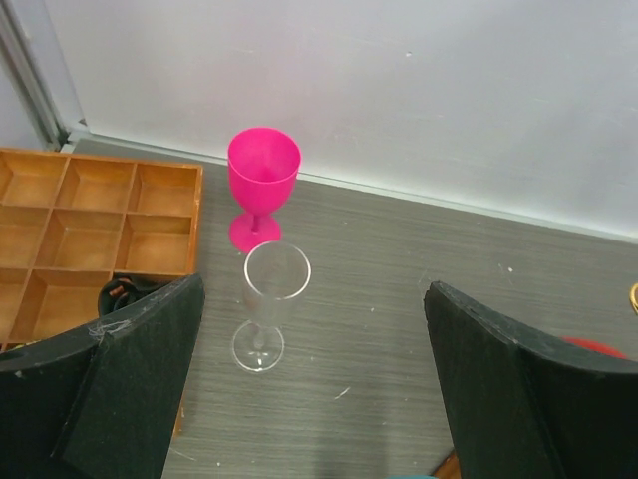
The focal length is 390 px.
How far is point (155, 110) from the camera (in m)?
0.57
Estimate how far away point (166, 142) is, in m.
0.62
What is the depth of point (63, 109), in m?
0.58
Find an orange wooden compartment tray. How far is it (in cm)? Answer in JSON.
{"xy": [85, 219], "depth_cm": 49.9}
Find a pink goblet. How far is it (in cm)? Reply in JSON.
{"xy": [264, 157], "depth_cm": 48.9}
